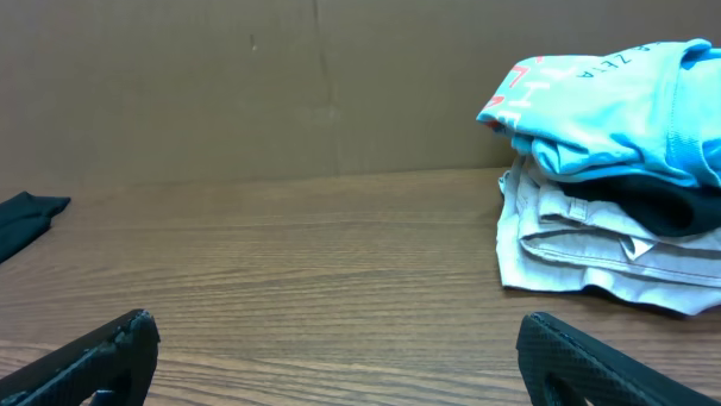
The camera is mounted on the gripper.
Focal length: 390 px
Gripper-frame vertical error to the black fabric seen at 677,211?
The up/down move of the end effector in its own frame that lines it up with the black fabric seen at 677,211 is 54 millimetres down.
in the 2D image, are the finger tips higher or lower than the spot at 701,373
In the 2D image, the finger tips appear higher than the spot at 701,373.
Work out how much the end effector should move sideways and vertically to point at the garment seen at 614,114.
Jog 216 millimetres to the right and 0 millimetres up.
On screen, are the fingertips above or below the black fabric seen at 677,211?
The fingertips appear below the black fabric seen at 677,211 in the 2D image.
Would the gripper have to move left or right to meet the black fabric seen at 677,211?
right
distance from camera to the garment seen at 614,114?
The garment seen at 614,114 sits about 299 millimetres away.
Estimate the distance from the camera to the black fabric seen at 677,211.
269 millimetres, roughly.
